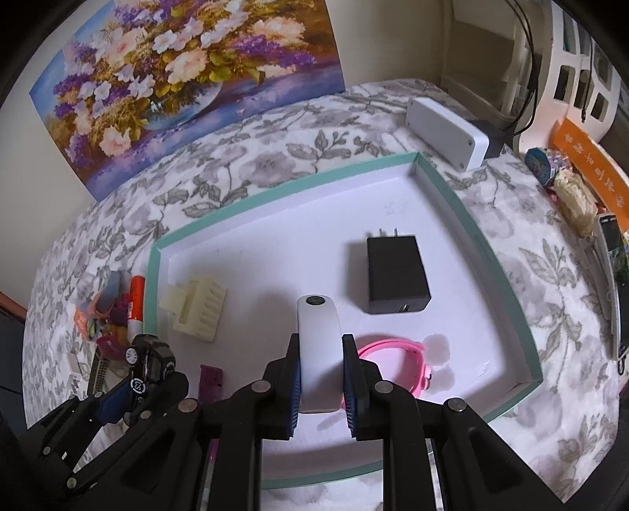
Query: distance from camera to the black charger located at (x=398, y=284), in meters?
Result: approximately 0.151 meters
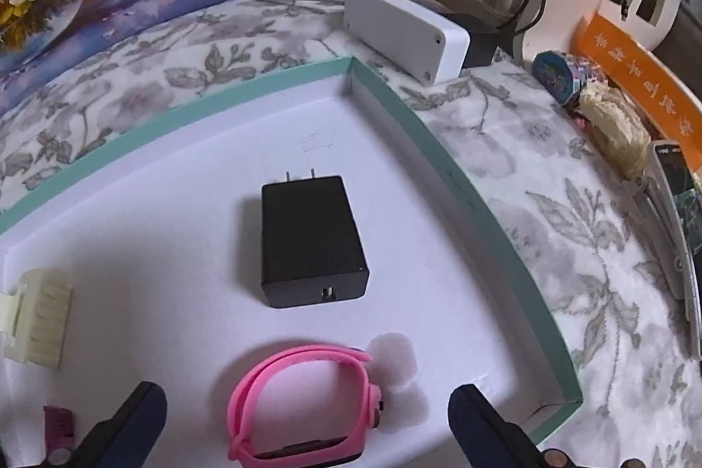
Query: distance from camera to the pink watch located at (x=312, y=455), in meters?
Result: approximately 0.114 meters
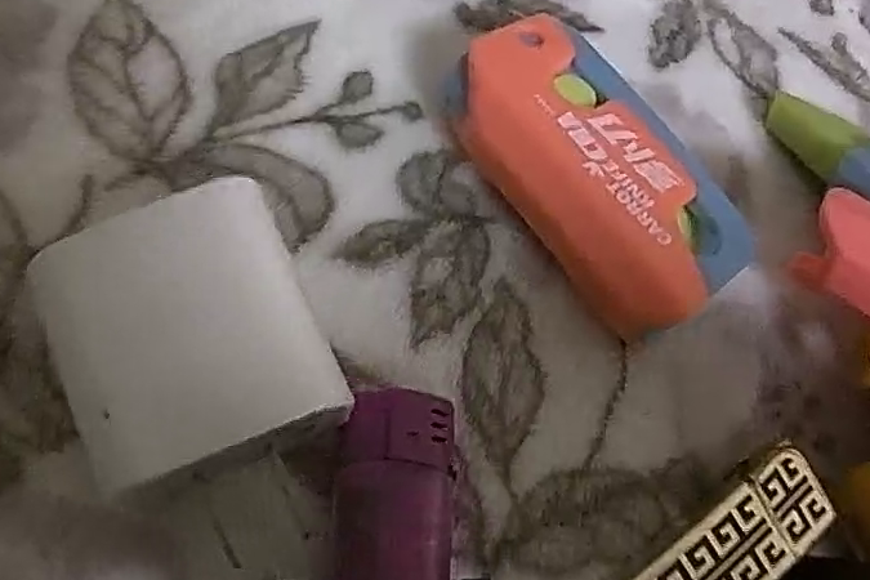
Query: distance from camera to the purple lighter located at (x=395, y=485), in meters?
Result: approximately 0.128 meters
